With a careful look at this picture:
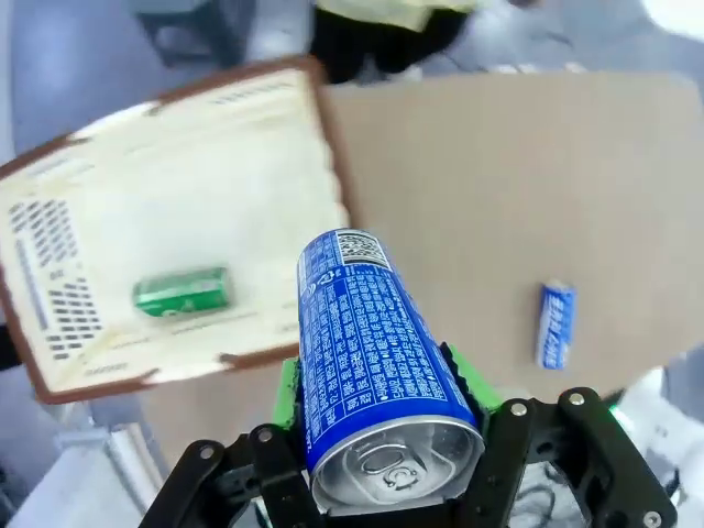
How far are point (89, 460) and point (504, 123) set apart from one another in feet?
6.481

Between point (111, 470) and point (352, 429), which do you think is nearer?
point (352, 429)

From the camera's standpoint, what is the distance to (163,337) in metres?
0.467

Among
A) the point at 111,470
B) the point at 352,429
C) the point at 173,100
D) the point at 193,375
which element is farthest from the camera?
the point at 111,470

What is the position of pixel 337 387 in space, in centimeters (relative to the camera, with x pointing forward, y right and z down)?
(11.0, -0.5, 3.3)

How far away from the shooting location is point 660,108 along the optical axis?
55.3 centimetres

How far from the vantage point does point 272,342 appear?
1.206 ft

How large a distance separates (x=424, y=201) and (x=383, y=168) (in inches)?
2.85

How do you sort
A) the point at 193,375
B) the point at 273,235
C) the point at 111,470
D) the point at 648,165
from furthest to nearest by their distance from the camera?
the point at 111,470, the point at 648,165, the point at 273,235, the point at 193,375

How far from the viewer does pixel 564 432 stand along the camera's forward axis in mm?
95

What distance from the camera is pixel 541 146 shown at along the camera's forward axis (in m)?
0.541

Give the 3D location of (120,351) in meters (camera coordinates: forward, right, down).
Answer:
(0.439, -0.295, 0.103)

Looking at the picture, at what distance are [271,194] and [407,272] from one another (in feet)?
0.707

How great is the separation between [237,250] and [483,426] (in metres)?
0.462

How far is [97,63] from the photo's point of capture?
115.6 centimetres

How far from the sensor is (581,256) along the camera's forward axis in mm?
584

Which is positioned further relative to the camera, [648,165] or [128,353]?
[648,165]

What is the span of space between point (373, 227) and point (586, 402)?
17.75 inches

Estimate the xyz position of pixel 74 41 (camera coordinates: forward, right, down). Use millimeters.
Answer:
(1113, -1109, -910)

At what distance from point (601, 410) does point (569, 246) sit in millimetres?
563

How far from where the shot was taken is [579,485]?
3.46 inches

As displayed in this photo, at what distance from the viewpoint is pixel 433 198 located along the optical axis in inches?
21.18

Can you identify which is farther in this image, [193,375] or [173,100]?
[193,375]
